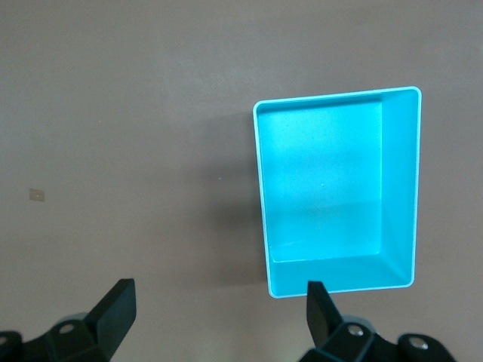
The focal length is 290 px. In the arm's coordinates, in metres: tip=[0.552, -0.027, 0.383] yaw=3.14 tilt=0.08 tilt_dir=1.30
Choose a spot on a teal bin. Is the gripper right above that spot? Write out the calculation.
Teal bin: at (337, 154)
Where the gripper would land: (239, 174)
Gap right in the picture: about 0.180 m
Gap up in the picture: about 0.036 m
Picture right, in the arm's axes = (cos(yaw), sin(yaw)) = (cos(3.14), sin(3.14)) = (-1.000, 0.002)
Picture up, in the arm's axes = (-sin(yaw), cos(yaw)) = (-0.002, -1.000)
Move = gap right * picture right + gap up * picture up = 0.180 * (-1.000, 0.002) + 0.036 * (-0.002, -1.000) = (-0.180, -0.036) m
New position = tip + move = (0.552, -0.027) + (-0.180, -0.036) = (0.372, -0.063) m
Length of the move = sqrt((-0.180)^2 + (-0.036)^2) = 0.184 m
Lined up (within 0.02 m)? 0.184 >= 0.02, so no
